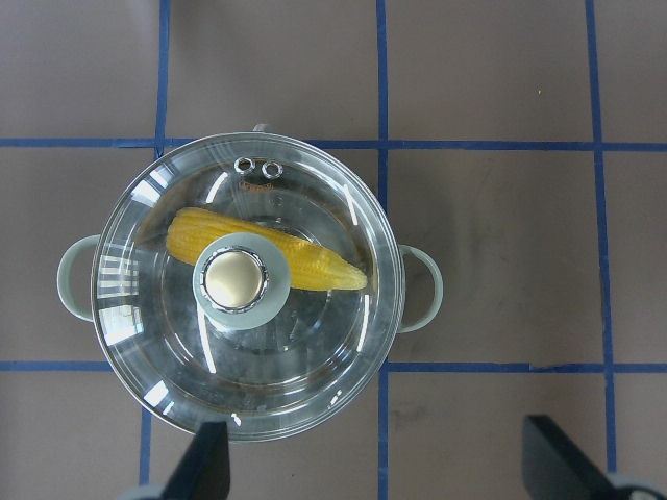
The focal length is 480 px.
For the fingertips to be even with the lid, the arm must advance 16.1 centimetres.
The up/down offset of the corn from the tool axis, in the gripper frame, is 2.3 centimetres up.
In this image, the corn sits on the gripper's left.
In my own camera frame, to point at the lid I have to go up.
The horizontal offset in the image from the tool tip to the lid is 8.0 centimetres left.
